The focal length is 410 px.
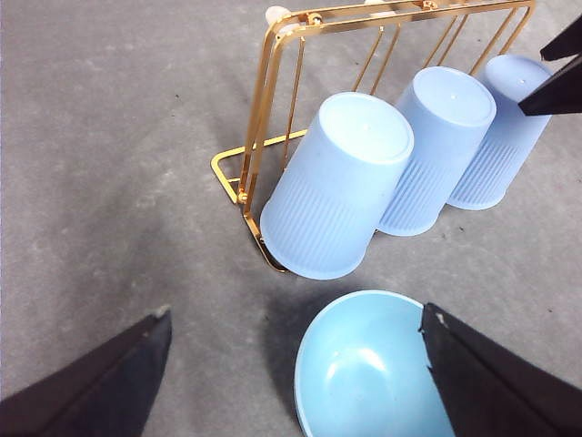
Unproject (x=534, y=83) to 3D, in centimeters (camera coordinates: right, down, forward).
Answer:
(17.3, -10.0, 30.5)

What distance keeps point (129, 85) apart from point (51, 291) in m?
0.221

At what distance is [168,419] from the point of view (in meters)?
0.268

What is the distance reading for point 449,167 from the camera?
279mm

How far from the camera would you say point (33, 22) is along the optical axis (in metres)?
0.431

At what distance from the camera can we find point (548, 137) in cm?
52.7

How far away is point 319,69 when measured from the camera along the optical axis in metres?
0.496

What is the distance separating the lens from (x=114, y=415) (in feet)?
0.301

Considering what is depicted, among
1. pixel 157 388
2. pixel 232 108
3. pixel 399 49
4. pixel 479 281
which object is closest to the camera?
pixel 157 388

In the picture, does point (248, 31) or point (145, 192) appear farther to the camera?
point (248, 31)

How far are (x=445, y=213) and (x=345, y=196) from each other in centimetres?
21.7

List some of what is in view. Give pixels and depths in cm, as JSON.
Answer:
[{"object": "bowl", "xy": [369, 363], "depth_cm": 30.2}]

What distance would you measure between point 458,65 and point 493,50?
0.148 feet

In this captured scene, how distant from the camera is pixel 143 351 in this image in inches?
4.04

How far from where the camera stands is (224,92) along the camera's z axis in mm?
440

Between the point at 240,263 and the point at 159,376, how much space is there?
0.224 metres

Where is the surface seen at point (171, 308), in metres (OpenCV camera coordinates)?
(-0.094, 0.066, 0.306)

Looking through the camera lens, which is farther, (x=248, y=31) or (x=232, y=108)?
(x=248, y=31)
